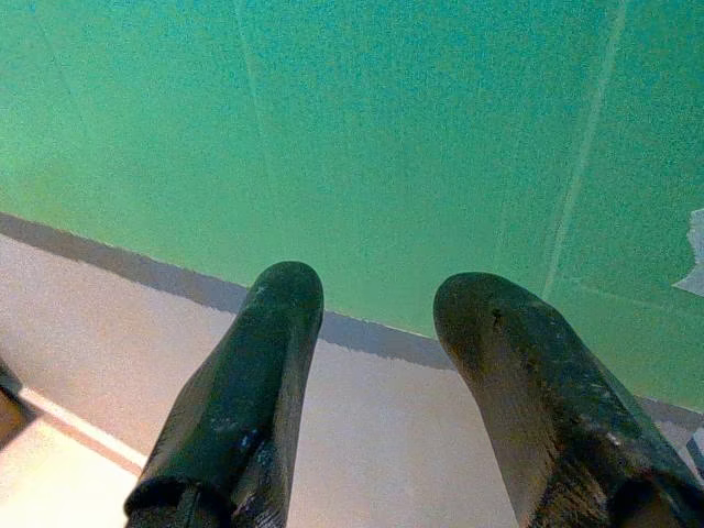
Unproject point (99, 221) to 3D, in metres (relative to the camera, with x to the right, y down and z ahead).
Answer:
(-0.171, -0.027, 0.302)

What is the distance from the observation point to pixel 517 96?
5.51 inches

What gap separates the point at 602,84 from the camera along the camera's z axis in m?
0.128

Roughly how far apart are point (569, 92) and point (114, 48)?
19.3 cm

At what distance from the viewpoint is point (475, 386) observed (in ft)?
0.295

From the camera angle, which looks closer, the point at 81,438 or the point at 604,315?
the point at 604,315

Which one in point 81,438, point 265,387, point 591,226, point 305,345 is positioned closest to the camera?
point 265,387

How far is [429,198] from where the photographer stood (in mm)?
175

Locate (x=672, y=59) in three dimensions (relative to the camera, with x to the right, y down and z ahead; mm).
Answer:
(86, -54, 118)

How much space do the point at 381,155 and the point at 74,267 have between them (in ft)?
1.112

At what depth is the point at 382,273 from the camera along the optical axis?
209mm

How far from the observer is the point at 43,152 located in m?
0.280

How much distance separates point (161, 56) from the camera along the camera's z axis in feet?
0.636

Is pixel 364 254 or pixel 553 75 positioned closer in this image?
pixel 553 75

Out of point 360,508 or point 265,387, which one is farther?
point 360,508

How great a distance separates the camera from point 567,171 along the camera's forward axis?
0.478 ft

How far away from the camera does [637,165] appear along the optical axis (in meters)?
0.135

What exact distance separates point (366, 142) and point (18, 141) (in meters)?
0.249

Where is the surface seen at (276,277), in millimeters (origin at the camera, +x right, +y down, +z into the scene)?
(-15, 4, 93)

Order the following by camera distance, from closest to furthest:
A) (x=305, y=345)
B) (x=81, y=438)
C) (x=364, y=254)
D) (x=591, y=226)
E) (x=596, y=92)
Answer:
(x=305, y=345) → (x=596, y=92) → (x=591, y=226) → (x=364, y=254) → (x=81, y=438)

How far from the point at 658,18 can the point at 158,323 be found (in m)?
0.380

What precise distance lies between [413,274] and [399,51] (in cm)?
9.4

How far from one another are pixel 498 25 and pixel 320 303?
99mm
